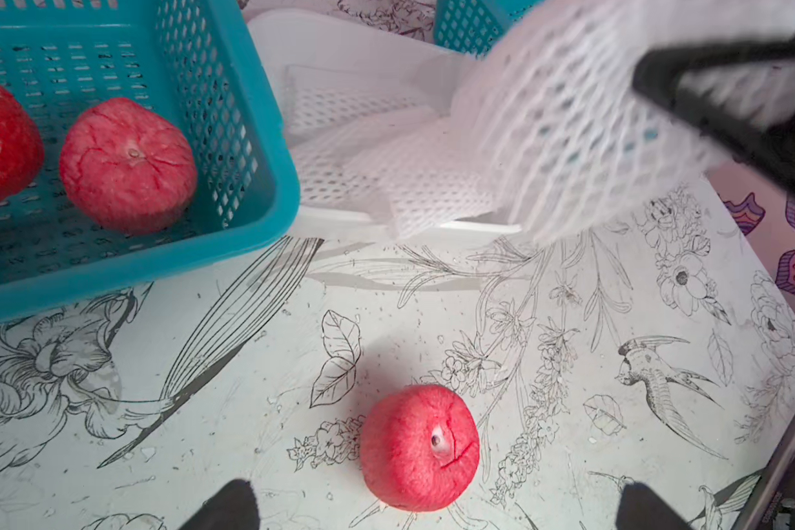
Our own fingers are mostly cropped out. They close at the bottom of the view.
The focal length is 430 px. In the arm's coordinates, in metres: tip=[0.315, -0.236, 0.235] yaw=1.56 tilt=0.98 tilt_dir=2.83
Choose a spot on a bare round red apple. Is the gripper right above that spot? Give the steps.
Bare round red apple: pixel (420, 434)
Going straight down, the gripper lands at: (298, 492)
Offset right in the picture ≈ 0.055 m
Offset up in the picture ≈ 0.030 m
Picture right, in the arm's axes = (cos(yaw), sin(yaw)) = (cos(1.56), sin(1.56)) = (0.011, 1.000)
Picture up, in the arm's axes = (-sin(yaw), cos(yaw)) = (-1.000, 0.011)
Move = offset right × picture right + offset up × picture up = 0.055 × (0.011, 1.000) + 0.030 × (-1.000, 0.011) = (-0.029, 0.055) m
Target = tip + move = (0.315, -0.236) + (-0.029, 0.055) = (0.286, -0.181) m
Distance to move = √((-0.029)² + 0.055²) = 0.062 m
Lined up (within 0.02 m)? 0.062 ≥ 0.02, so no
